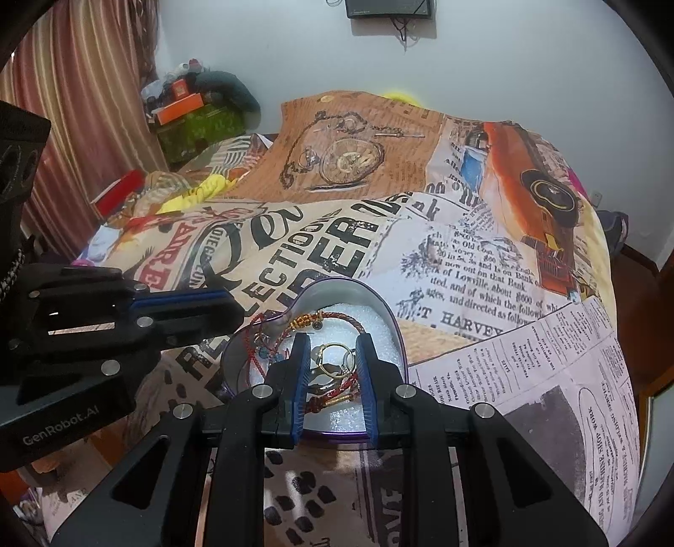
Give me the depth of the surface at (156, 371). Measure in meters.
0.140m.
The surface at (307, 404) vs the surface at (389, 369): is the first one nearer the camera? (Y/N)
N.
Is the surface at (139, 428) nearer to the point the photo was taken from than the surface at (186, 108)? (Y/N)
Y.
